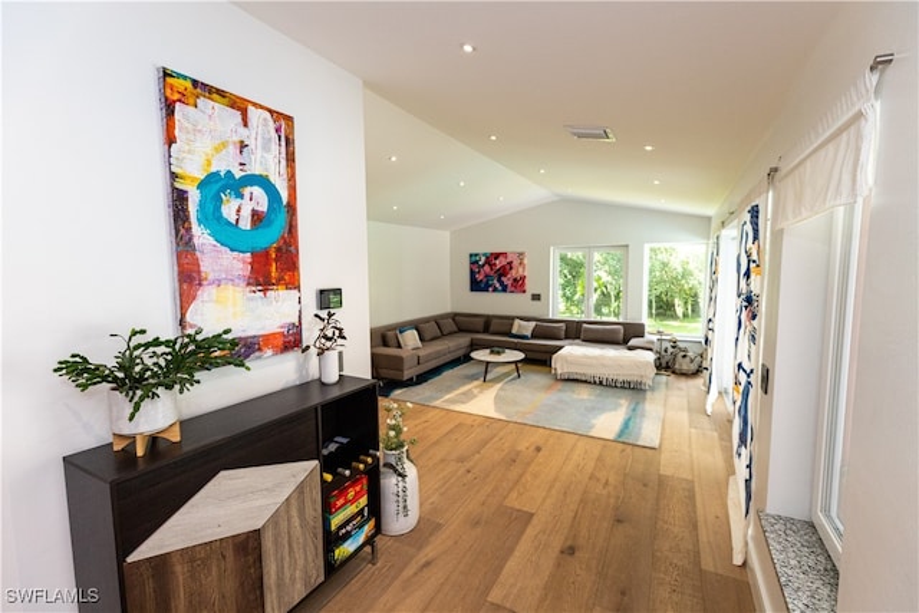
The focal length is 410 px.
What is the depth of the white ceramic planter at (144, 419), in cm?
130.0
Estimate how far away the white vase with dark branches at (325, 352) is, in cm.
218.0
